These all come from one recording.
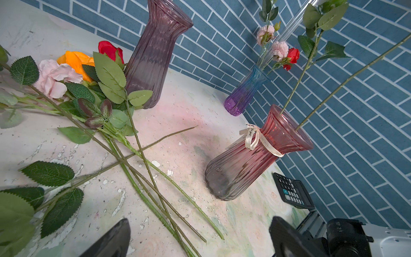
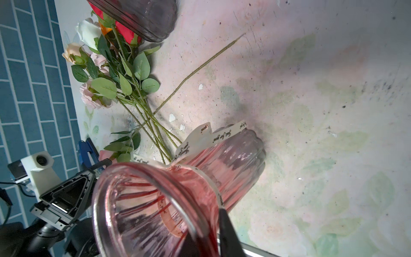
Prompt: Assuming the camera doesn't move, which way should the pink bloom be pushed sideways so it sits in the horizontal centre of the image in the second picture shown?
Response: Right.

